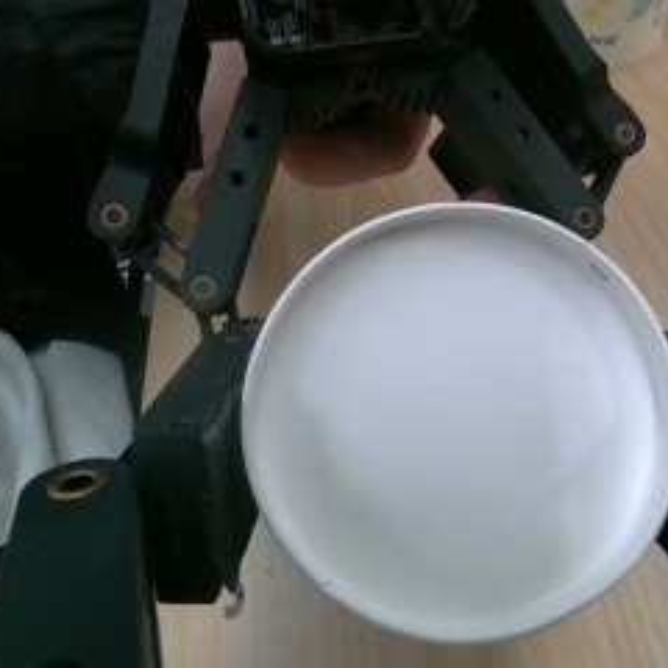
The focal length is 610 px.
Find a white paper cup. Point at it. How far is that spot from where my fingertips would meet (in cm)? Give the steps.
Where the fingertips would meet: at (439, 368), depth ≈ 11.2 cm
White paper cup: at (463, 402), depth ≈ 7.8 cm
Forward = object depth - fingertip depth = 7.8 - 11.2 = -3.4 cm
Right of the fingertips ≈ 0.0 cm
Down from the fingertips ≈ 0.2 cm
Straight-line distance = √(forward² + right² + down²) = √((-3.4)² + 0.0² + 0.2²) = 3.4 cm
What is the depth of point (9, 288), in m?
0.339
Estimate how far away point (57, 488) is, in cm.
6.7
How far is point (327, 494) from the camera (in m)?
0.076
